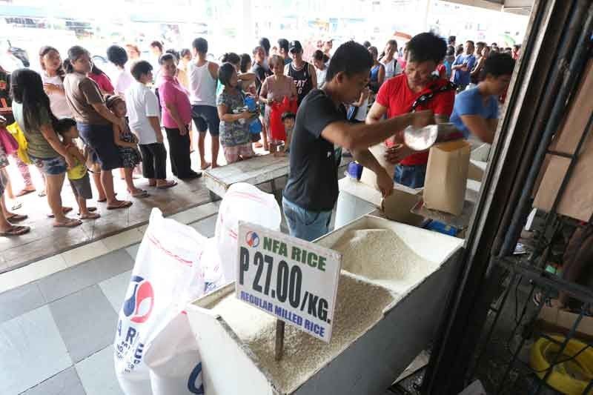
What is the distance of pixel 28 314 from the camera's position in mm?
2127

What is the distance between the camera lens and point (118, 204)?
348 cm

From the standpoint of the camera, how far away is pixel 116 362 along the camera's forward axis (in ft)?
4.16

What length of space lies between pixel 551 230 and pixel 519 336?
132 cm

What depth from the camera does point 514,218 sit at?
3.60 feet

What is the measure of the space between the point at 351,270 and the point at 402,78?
4.50 feet

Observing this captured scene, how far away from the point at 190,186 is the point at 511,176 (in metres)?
3.55

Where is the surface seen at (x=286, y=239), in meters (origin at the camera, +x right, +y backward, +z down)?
(-0.02, -0.82, 0.10)

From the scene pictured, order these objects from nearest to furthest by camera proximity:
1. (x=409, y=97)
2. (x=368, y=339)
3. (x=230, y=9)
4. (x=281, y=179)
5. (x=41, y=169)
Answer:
(x=368, y=339)
(x=409, y=97)
(x=41, y=169)
(x=281, y=179)
(x=230, y=9)

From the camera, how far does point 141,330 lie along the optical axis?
115 centimetres

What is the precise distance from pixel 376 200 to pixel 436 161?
0.44 m

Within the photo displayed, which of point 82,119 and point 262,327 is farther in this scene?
point 82,119

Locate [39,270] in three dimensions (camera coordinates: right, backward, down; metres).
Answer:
(-1.93, -2.54, 0.55)

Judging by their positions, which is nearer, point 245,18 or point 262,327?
point 262,327

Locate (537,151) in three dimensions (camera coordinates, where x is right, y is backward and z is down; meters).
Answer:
(0.72, -1.02, -0.14)

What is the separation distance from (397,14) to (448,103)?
44.9ft

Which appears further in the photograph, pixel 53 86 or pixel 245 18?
pixel 245 18

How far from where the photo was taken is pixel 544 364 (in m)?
1.46

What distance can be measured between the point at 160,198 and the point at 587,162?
11.9 ft

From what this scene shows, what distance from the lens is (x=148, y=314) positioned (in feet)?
3.88

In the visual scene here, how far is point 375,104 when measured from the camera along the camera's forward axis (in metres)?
2.28

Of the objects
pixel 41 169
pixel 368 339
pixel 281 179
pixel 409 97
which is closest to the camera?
pixel 368 339

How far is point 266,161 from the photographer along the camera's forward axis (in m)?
3.77
